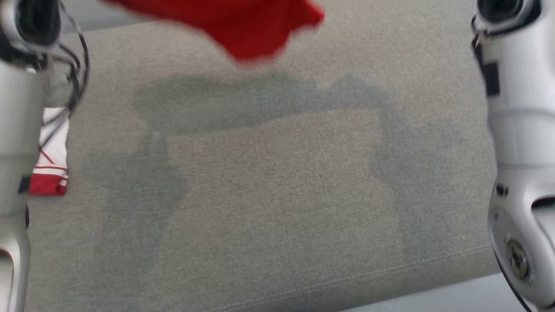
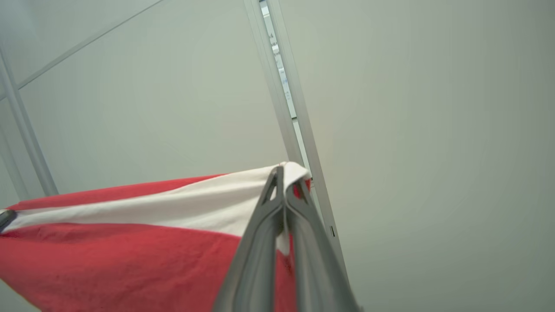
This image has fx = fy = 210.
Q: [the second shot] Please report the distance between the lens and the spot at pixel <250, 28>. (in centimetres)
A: The depth is 49.4 centimeters.
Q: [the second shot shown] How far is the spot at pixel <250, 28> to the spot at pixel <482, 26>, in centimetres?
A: approx 48.1 centimeters
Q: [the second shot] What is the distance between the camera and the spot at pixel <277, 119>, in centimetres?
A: About 52.9 centimeters.
